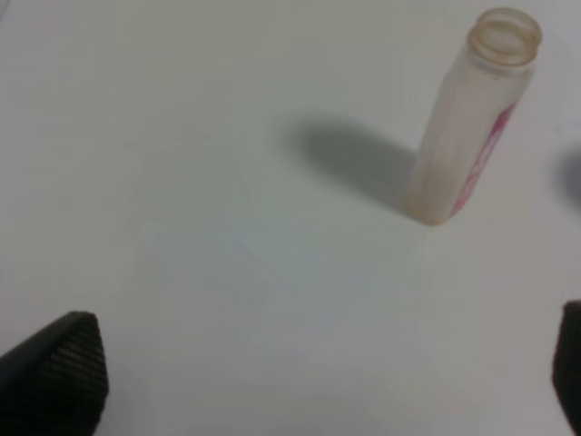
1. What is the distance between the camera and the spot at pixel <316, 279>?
Roughly 37.7cm.
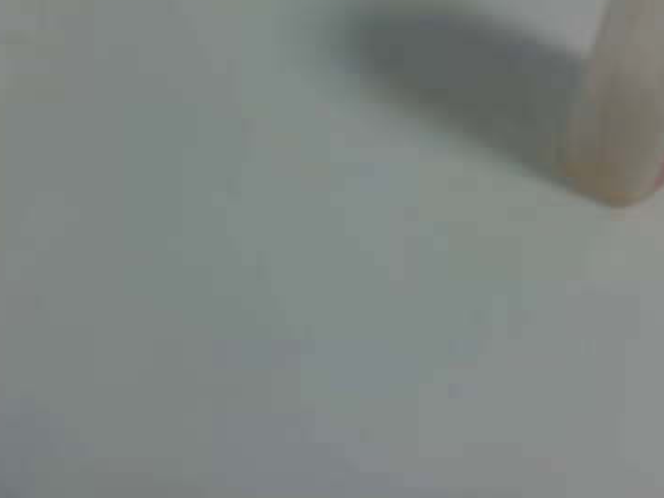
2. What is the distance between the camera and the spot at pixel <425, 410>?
Roughly 35.9cm.
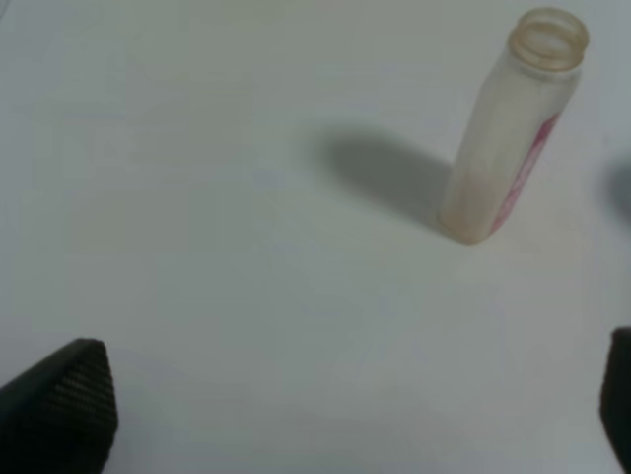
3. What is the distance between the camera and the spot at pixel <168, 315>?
Roughly 36.4cm.
